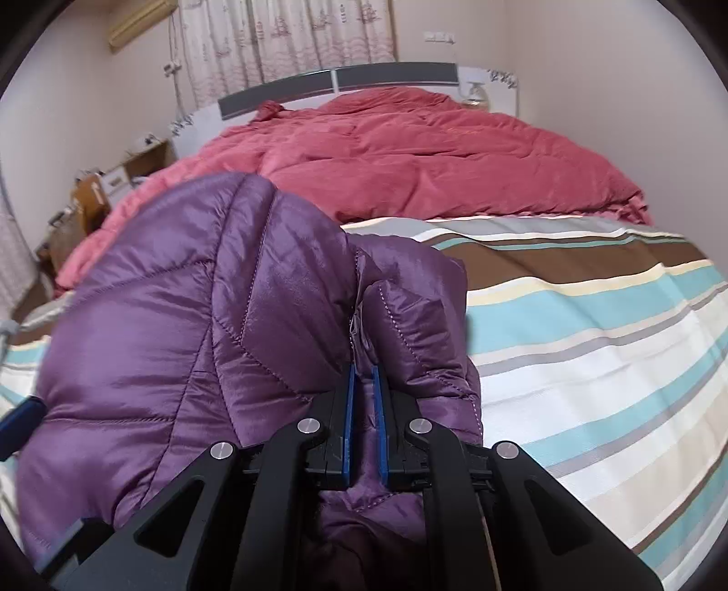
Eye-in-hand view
What distance is point (x=381, y=100) from the camera at? (Unit: m) Round it. Number only.
Answer:
1.37
Out of point (x=410, y=463) and point (x=336, y=203), which one is the farther away?
Answer:
point (x=336, y=203)
Camera distance of point (x=418, y=156)? (Unit: m) Round it. Number only.
Answer:
0.52
Is the gap between the camera and point (x=383, y=399) smaller than 0.051 m?
Answer:
no
what is the distance from camera to point (x=221, y=122) minus the distance to point (x=322, y=109)
(Unit: m) Round it. Number only.
Answer:
0.23
dist point (x=322, y=109) to point (x=381, y=100)? (Unit: m) Round it. Number only.
Answer:
0.37
What is the true 3D distance from point (x=410, y=463) to point (x=383, y=399)? (Unit: m) Round it. Number only.
Answer:
0.03
